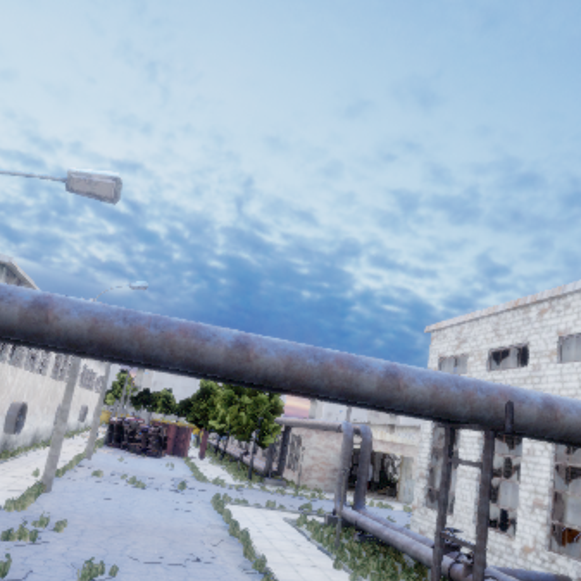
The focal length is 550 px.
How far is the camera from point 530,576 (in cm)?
1727

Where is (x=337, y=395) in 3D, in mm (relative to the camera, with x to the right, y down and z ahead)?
(556, 1297, 6604)

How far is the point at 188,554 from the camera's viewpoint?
17383 millimetres

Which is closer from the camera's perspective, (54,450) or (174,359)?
(174,359)

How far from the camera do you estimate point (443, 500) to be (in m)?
7.76

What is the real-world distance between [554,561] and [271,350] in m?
17.5

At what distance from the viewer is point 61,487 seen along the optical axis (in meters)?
26.0

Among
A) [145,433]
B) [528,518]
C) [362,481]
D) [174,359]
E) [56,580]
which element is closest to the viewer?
[174,359]

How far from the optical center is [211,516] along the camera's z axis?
2495 cm

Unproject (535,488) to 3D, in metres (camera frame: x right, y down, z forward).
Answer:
(9.03, 7.42, 20.20)

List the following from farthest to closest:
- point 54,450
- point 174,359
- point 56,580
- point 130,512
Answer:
point 54,450 → point 130,512 → point 56,580 → point 174,359

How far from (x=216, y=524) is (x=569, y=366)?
49.9ft

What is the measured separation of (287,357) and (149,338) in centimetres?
157

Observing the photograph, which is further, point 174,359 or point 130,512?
point 130,512

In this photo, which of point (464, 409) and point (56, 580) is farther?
point (56, 580)

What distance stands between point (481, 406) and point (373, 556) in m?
16.2

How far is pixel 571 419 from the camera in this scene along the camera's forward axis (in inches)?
281

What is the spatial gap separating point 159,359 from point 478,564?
4.63 meters

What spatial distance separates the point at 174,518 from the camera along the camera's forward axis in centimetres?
2307

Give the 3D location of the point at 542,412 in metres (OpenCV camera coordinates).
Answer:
(3.22, 1.60, 7.05)

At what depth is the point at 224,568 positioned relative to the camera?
1647 centimetres

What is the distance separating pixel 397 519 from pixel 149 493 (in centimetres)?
1642

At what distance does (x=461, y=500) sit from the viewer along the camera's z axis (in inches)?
964
